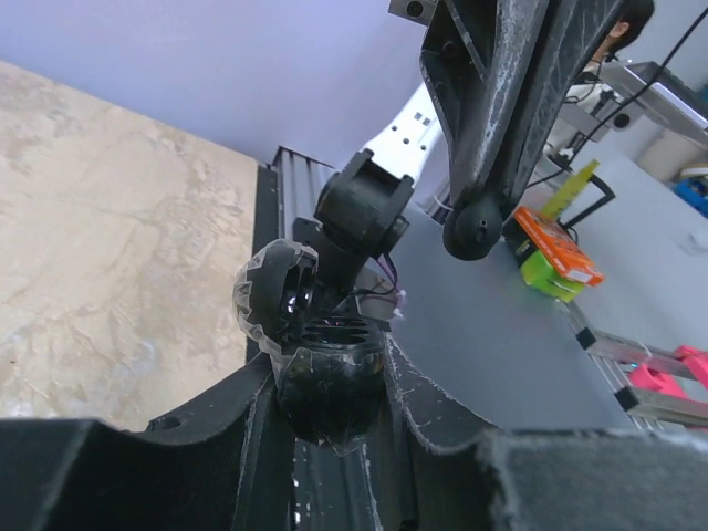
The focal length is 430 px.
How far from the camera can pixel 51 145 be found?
449 millimetres

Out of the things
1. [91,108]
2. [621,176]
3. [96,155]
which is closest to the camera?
[96,155]

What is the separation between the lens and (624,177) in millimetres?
2400

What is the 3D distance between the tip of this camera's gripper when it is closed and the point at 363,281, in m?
0.38

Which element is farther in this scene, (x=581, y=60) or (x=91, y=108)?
(x=91, y=108)

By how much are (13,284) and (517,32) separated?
37.4 centimetres

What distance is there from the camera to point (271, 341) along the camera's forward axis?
9.3 centimetres

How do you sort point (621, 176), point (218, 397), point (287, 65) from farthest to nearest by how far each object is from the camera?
point (621, 176) > point (287, 65) > point (218, 397)

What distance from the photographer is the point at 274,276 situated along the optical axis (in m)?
0.10

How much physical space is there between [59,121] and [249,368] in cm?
53.1

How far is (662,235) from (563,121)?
1.79 metres

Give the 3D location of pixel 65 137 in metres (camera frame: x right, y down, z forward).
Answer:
(-0.325, -0.144, 0.469)

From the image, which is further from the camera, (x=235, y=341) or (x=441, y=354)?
(x=441, y=354)

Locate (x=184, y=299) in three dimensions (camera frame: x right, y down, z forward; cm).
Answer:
(-16.0, 2.7, 39.0)

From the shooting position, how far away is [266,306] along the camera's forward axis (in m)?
0.09

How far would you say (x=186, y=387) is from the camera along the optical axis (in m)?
0.33

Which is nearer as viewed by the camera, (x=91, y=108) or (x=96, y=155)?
(x=96, y=155)

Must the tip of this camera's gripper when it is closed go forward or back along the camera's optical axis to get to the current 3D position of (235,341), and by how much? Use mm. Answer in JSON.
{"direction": "forward", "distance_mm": 237}

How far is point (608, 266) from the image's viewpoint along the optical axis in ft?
7.56

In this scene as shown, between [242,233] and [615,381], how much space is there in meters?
0.60

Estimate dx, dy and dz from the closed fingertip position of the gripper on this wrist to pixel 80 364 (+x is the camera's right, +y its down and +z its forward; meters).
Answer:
(-0.191, 0.043, 0.154)

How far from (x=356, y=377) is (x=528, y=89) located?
86 millimetres

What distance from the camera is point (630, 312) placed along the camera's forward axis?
2.11 m

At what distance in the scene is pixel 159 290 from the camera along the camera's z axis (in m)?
0.38

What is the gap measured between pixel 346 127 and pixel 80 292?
47.3 centimetres

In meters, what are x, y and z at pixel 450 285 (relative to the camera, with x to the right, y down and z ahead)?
(0.132, 0.025, 0.638)

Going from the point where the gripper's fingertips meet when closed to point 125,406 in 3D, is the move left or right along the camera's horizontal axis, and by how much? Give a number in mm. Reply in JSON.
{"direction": "left", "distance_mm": 155}
